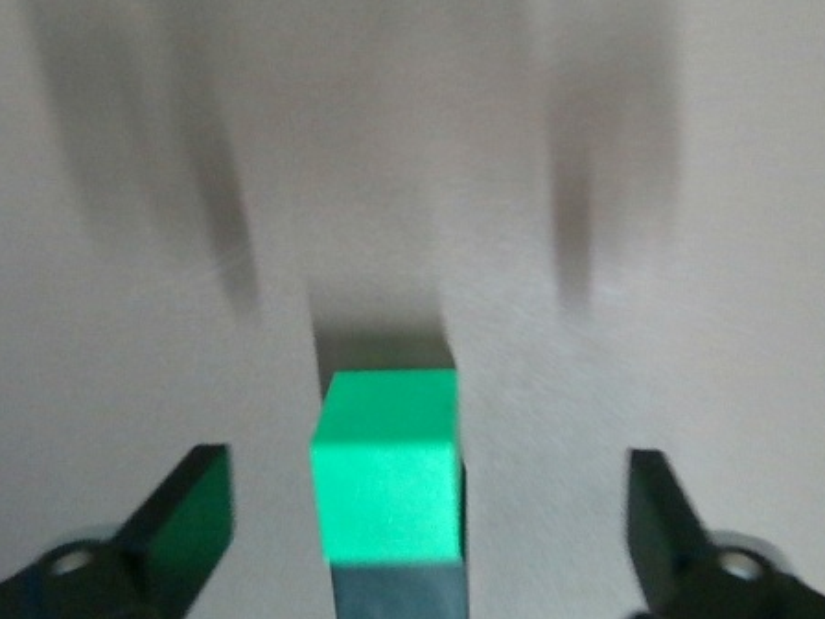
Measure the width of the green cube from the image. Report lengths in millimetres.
about 34 millimeters
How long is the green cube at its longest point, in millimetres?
about 50 millimeters
